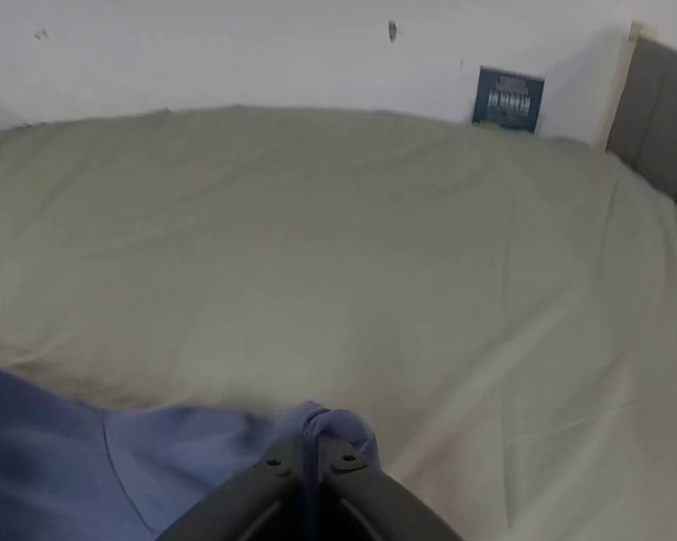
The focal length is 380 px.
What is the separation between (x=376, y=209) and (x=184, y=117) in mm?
564

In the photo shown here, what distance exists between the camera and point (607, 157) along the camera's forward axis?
0.709 metres

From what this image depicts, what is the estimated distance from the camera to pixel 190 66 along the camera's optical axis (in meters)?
0.835

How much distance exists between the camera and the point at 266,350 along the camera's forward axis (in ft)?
1.095

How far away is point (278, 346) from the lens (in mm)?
338

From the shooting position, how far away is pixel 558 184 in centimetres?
59.2

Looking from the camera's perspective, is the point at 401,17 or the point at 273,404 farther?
the point at 401,17

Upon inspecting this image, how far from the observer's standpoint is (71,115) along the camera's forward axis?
90.8cm

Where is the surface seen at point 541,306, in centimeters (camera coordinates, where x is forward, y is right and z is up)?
(38.0, 22.1, -3.8)

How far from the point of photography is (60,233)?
0.447 metres

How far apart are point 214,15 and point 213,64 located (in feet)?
0.418

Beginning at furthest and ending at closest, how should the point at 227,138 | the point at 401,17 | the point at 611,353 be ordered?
the point at 401,17 > the point at 227,138 > the point at 611,353

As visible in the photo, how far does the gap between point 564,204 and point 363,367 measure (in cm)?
44.3

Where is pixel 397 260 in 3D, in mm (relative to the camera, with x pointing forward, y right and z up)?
(428, 67, 12)

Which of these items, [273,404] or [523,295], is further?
[523,295]

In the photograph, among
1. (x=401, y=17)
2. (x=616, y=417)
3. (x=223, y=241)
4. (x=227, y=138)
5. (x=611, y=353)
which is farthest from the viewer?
(x=401, y=17)

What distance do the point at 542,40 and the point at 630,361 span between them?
79.7 cm

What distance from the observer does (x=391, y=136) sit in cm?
70.3

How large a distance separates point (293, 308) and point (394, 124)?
54.6cm

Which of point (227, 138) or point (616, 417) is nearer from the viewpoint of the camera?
point (616, 417)

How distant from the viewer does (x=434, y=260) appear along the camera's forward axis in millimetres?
432

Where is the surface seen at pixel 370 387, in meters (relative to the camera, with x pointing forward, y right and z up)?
(0.312, 0.027, -0.098)

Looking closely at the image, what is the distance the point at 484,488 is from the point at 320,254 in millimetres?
292
